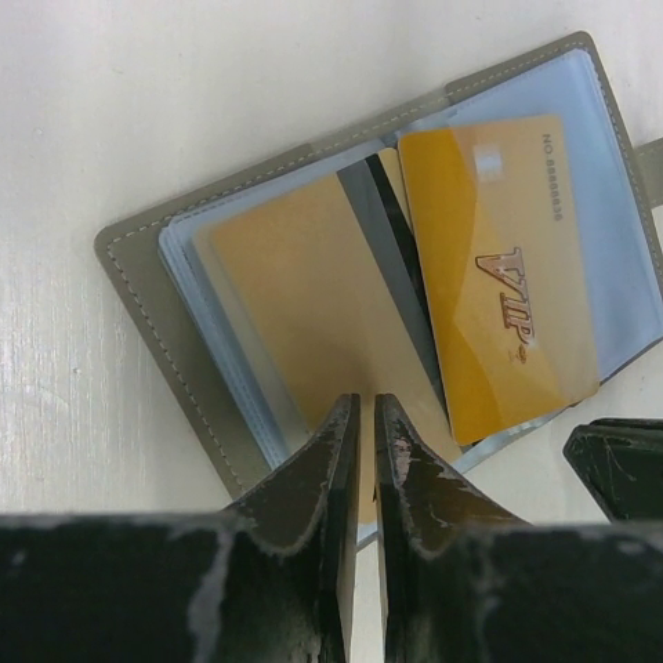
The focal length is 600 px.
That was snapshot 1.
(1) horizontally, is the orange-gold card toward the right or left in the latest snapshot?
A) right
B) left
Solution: A
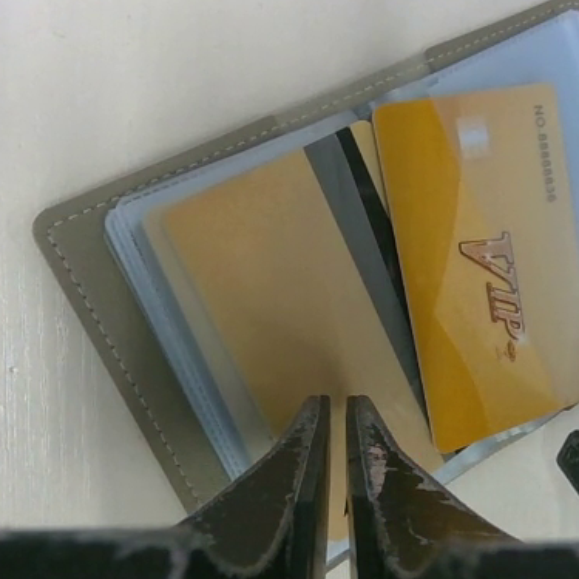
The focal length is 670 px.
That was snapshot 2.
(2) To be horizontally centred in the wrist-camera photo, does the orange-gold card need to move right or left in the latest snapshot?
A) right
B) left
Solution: B
